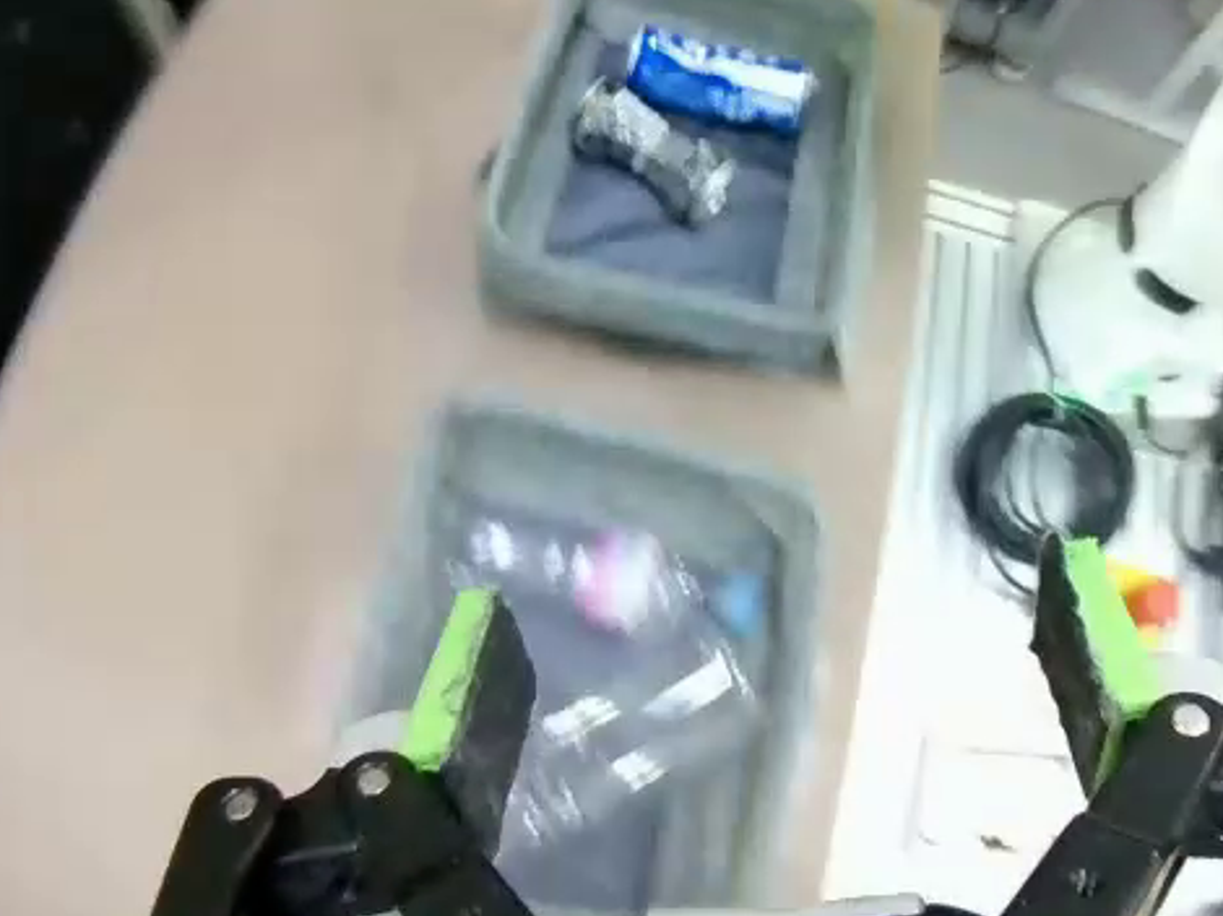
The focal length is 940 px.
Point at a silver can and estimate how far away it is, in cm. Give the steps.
Location: (654, 149)
Edges: (582, 105), (725, 204)
Size in pixels = √((725 − 582)² + (204 − 105)²) = 174 px
True size ≈ 12.0 cm
Distance from the camera = focal length × true size / size in pixels = 940 × 12.0 / 174 = 64.8 cm
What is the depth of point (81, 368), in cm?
51.3
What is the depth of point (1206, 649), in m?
0.741
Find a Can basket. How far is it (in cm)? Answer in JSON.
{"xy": [810, 196], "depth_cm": 67.3}
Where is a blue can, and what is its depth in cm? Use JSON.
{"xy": [719, 81], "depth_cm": 64.9}
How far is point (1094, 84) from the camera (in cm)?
204.8
